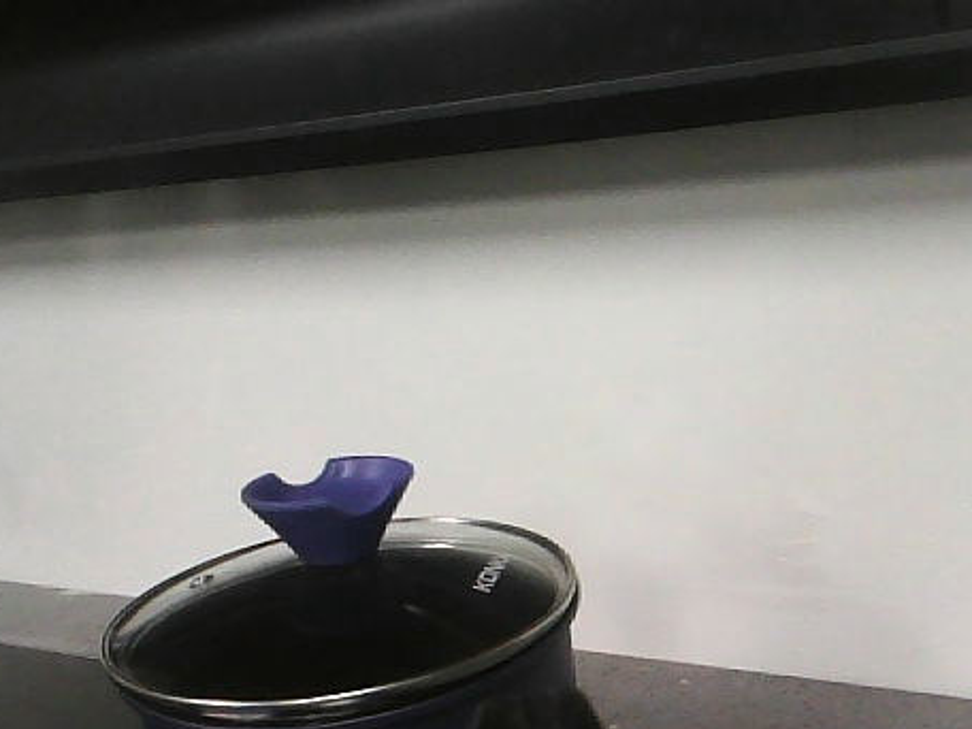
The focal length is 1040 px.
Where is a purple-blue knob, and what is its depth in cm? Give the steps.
Pixel: (333, 516)
Opposite edges: (252, 510), (393, 510)
Apparent span = 393 - 252 = 141 px
Actual span ≈ 4.8 cm
Distance from the camera = focal length * actual span / apparent span = 1040 * 4.8 / 141 = 35.4 cm
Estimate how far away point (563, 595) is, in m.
0.36
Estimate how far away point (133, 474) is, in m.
0.78
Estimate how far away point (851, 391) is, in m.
0.53
